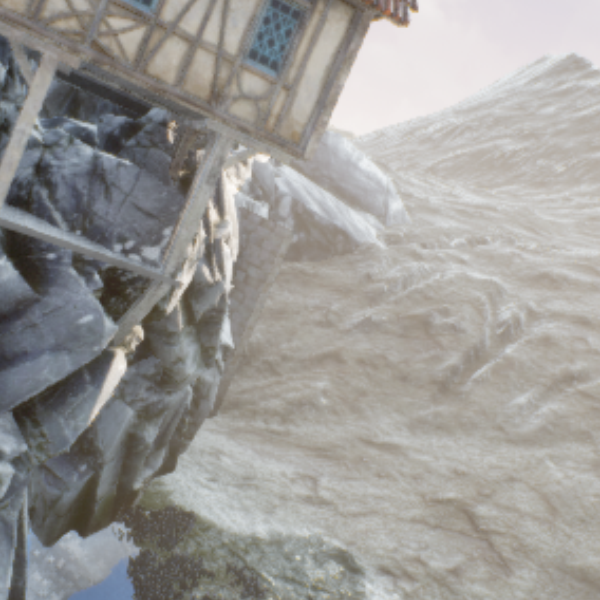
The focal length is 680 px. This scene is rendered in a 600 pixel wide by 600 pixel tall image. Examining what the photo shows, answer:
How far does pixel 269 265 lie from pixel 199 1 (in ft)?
48.2

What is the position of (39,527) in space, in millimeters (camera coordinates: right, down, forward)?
(-5907, 5043, 15369)

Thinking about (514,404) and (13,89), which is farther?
(514,404)

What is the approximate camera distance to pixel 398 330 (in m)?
33.6

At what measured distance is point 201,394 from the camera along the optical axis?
70.0 ft

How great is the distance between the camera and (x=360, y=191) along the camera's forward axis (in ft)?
157

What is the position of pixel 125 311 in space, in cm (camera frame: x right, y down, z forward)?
(-350, 18, 1336)

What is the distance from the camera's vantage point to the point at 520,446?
1067 inches

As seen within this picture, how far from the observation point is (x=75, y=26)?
1061 centimetres

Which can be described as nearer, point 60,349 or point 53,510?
point 60,349

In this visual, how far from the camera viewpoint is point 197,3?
11.2m

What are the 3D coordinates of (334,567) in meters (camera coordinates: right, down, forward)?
(0.86, 6.93, 18.37)

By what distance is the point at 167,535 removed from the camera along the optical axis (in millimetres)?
17022

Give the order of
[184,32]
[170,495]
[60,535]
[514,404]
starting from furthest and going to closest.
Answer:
[514,404] > [170,495] > [60,535] > [184,32]

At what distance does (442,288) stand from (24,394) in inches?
1148

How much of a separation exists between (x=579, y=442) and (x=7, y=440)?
23329 millimetres

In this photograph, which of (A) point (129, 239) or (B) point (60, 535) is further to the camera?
(B) point (60, 535)

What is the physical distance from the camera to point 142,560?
1608 cm

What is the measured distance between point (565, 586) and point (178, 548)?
36.6 feet

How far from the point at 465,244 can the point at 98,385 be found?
4114 centimetres

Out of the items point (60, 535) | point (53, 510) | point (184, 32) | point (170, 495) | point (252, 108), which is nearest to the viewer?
point (184, 32)

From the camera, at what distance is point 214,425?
25486mm

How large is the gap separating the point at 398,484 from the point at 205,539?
7.67 metres
